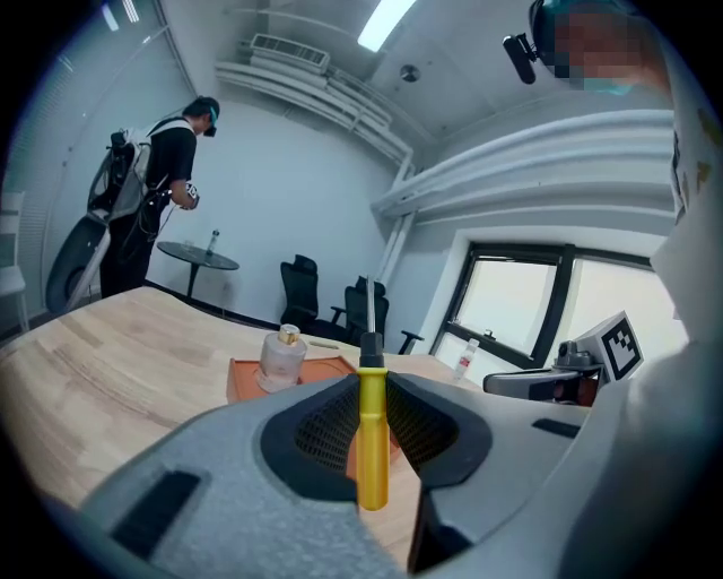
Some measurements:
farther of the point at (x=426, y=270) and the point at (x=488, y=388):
The point at (x=426, y=270)
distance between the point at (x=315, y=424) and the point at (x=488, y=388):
0.19 metres
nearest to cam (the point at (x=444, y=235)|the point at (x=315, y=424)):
The point at (x=315, y=424)
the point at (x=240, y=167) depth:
1.40 metres
